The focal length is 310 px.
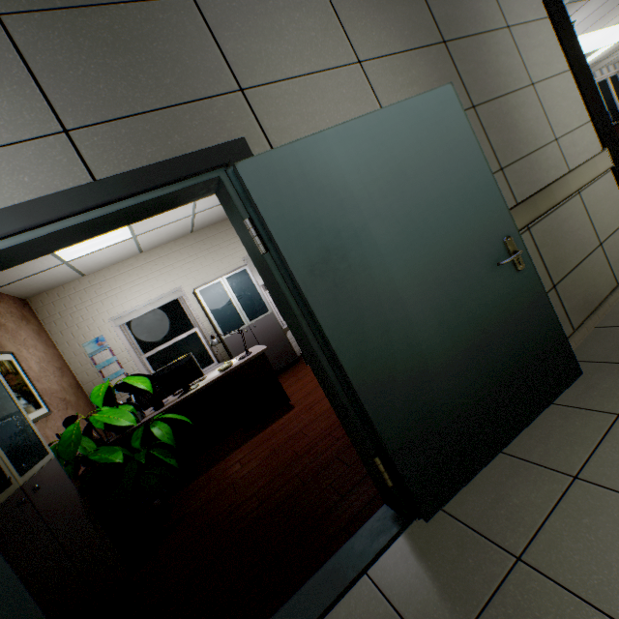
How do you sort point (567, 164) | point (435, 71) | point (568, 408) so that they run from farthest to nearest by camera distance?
point (567, 164)
point (435, 71)
point (568, 408)

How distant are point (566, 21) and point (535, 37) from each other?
1.75 ft

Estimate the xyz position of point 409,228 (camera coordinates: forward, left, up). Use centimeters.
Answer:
(168, -54, 44)

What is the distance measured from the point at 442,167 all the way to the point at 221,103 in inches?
48.7

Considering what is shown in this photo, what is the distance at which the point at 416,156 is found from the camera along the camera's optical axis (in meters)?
1.73

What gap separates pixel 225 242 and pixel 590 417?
6115mm

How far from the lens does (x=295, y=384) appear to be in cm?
501

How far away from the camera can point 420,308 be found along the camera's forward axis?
5.50ft

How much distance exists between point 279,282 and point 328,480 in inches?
66.5

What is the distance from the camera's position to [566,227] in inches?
99.0

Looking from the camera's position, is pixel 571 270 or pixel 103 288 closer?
pixel 571 270

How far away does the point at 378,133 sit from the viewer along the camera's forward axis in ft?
5.45

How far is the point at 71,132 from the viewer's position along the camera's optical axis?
1.27m

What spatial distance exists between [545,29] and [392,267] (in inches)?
116

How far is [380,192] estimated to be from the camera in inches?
64.6

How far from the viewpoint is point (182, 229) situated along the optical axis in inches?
225

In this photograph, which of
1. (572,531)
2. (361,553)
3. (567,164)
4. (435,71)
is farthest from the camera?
(567,164)

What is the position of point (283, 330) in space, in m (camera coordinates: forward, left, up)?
(6.74, 0.56, -0.45)

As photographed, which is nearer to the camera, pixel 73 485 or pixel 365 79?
pixel 365 79

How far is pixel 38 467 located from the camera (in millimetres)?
2068

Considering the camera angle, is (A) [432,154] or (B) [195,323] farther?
(B) [195,323]

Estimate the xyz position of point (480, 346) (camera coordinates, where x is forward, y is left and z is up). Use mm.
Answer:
(1786, -985, -215)

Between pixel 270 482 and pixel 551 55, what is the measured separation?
14.7 feet
